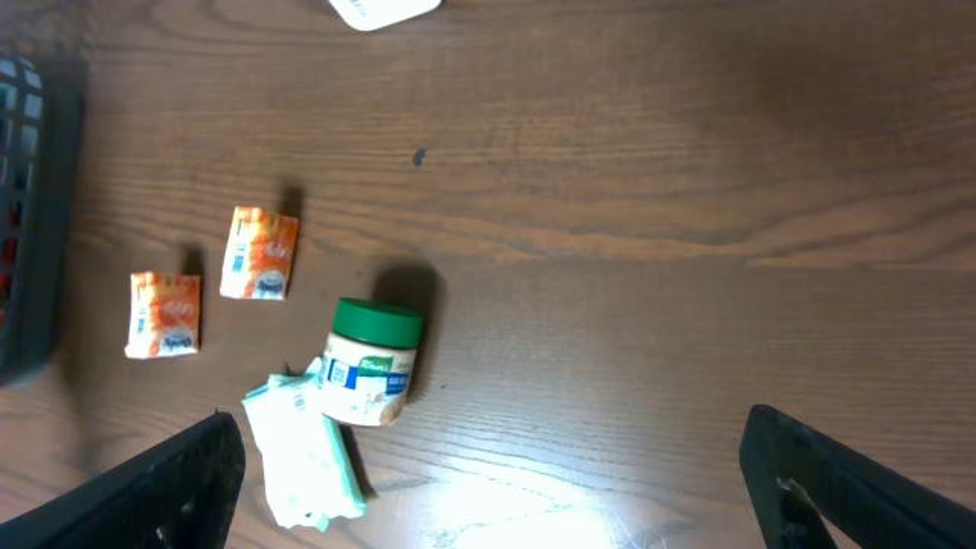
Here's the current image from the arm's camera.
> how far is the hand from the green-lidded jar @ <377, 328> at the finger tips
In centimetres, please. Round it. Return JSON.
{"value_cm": 27}
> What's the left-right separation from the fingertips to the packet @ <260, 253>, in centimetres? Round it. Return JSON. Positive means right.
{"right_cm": -19}
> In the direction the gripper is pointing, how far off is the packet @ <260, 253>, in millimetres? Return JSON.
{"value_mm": 301}
